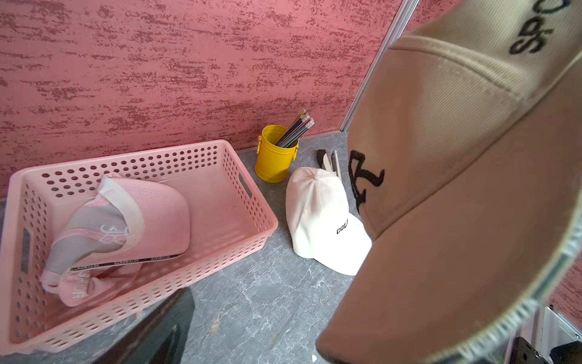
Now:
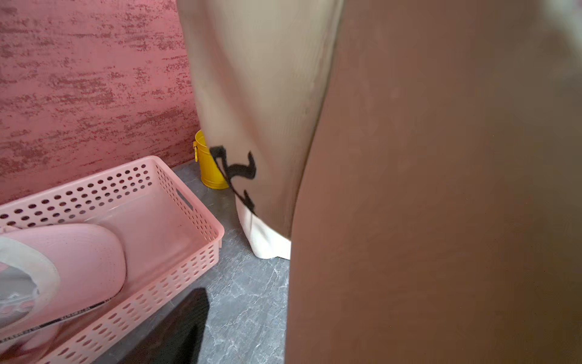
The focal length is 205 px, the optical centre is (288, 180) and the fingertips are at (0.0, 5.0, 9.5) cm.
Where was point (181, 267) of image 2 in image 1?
[240, 244]
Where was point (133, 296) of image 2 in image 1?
[203, 259]
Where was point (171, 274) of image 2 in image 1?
[232, 248]
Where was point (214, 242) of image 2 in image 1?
[269, 231]
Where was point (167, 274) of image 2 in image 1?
[230, 248]
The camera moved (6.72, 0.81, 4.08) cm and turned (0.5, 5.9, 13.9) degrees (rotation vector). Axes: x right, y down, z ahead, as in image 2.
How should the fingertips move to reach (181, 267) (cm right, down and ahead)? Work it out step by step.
In image 1: (240, 244)
Lens distortion: small
Corrected for the turn = (240, 244) rotated by (-0.5, -5.9, -13.9) degrees = (235, 260)
Disparity in x = 235 − 181 = 54 px
Pixels from centre = 235 − 288 = -53 px
Depth = (focal length × move right − pixels from centre × move ahead) ÷ disparity = (205 × 6.72 − (-53) × 4.08) ÷ 54 = (1377.6 − (-216.24)) ÷ 54 = 1593.84 ÷ 54 = 29.5 cm
Right of the camera ≈ -15.5 cm
Down from the camera ≈ 11.7 cm
Offset = (right, down, depth) − fingertips = (-15.5, 11.7, 29.5) − (0.0, 5.0, 9.5) = (-15.5, 6.7, 20.0) cm
Between the fingers? no
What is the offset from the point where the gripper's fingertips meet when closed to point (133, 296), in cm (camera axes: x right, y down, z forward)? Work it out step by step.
In image 1: (203, 259)
Lens distortion: small
Corrected for the turn = (203, 259) rotated by (-0.5, -5.9, -13.9) degrees = (200, 286)
Disparity in x = 200 − 133 = 67 px
Pixels from centre = 200 − 288 = -88 px
Depth = (focal length × move right − pixels from centre × move ahead) ÷ disparity = (205 × 6.72 − (-88) × 4.08) ÷ 67 = (1377.6 − (-359.04)) ÷ 67 = 1736.64 ÷ 67 = 25.9 cm
Right of the camera ≈ -19.6 cm
Down from the camera ≈ 13.7 cm
Offset = (right, down, depth) − fingertips = (-19.6, 13.7, 25.9) − (0.0, 5.0, 9.5) = (-19.6, 8.7, 16.4) cm
Between the fingers? no
